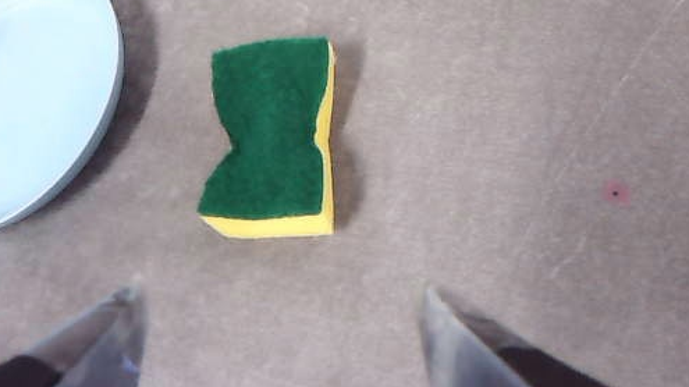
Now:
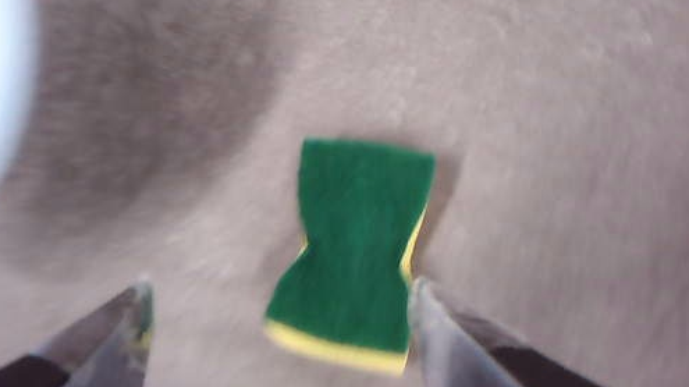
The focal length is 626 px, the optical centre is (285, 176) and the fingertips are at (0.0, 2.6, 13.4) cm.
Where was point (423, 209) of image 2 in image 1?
[327, 86]
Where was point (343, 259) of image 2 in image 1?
[257, 143]
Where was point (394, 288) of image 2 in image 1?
[307, 156]
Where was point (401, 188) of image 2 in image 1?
[301, 71]
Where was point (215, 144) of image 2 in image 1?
[147, 87]
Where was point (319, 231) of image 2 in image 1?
[236, 128]
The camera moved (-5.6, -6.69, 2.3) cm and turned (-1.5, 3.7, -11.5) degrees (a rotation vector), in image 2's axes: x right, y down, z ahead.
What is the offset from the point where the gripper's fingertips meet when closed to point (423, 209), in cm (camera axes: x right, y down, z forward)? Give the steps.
Same point in image 1: (327, 86)
Lens distortion: small
Corrected for the turn = (327, 86) rotated by (1.5, -3.7, 11.5) degrees = (306, 76)
Disparity in y = 76 - 209 = -133 px
Pixels from centre = 76 - 176 = -100 px
Depth = (focal length · move down - pixels from centre · move ahead) / disparity = (626 · (-6.69) - (-100) · 2.3) / (-133) = (-4187.94 - (-230)) / (-133) = -3957.94 / (-133) = 29.8 cm
Right of the camera = (x - centre x) · depth / focal length = (423 - 285) · 29.8 / 626 = 6.6 cm
Down from the camera = (y - centre y) · depth / focal length = (209 - 176) · 29.8 / 626 = 1.6 cm
Offset = (right, down, depth) - fingertips = (6.6, 1.6, 29.8) - (0.0, 2.6, 13.4) = (6.6, -1.0, 16.4) cm
If I closed now, would that point be between the fingertips? no
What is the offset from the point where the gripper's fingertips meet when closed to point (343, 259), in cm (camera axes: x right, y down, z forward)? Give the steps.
Same point in image 1: (257, 143)
Lens distortion: small
Corrected for the turn = (257, 143) rotated by (1.5, -3.7, 11.5) degrees = (225, 117)
Disparity in y = 117 - 259 = -142 px
Pixels from centre = 117 - 176 = -59 px
Depth = (focal length · move down - pixels from centre · move ahead) / disparity = (626 · (-6.69) - (-59) · 2.3) / (-142) = (-4187.94 - (-135.7)) / (-142) = -4052.24 / (-142) = 28.5 cm
Right of the camera = (x - centre x) · depth / focal length = (343 - 285) · 28.5 / 626 = 2.6 cm
Down from the camera = (y - centre y) · depth / focal length = (259 - 176) · 28.5 / 626 = 3.8 cm
Offset = (right, down, depth) - fingertips = (2.6, 3.8, 28.5) - (0.0, 2.6, 13.4) = (2.6, 1.2, 15.1) cm
If I closed now, would that point be between the fingertips? no
